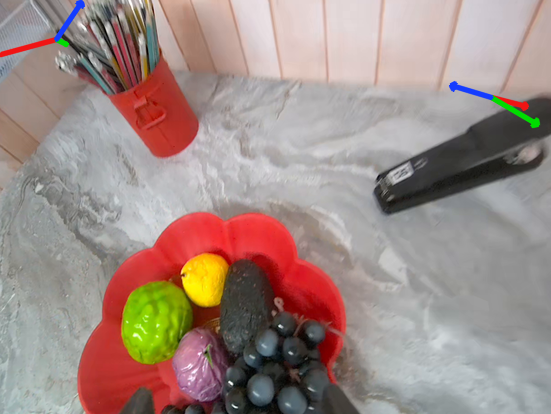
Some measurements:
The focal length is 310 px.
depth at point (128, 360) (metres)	0.293
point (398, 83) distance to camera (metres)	0.451
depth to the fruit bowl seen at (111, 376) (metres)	0.277
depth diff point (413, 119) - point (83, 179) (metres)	-0.099
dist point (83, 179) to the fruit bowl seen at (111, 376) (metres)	0.338
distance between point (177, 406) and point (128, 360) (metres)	0.067
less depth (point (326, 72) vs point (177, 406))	point (177, 406)
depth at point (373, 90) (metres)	0.429
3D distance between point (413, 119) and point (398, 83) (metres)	0.084
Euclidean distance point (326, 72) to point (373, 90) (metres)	0.086
